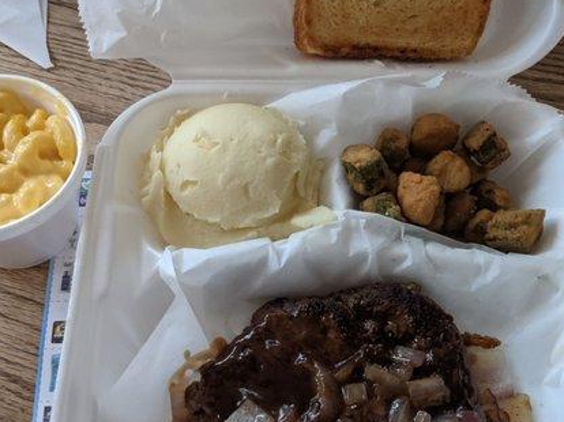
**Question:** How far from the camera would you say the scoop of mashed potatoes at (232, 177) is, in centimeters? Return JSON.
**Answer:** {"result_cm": 48.4}

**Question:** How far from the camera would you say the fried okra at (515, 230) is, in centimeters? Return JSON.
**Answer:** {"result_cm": 47.8}

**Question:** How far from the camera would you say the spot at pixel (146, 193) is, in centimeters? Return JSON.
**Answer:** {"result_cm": 49.8}

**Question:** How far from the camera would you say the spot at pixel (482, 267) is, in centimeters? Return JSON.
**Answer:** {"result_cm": 47.0}

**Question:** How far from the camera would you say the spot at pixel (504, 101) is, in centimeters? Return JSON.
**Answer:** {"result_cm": 50.2}

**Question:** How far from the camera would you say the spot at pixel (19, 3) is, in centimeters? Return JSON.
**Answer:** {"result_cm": 57.9}

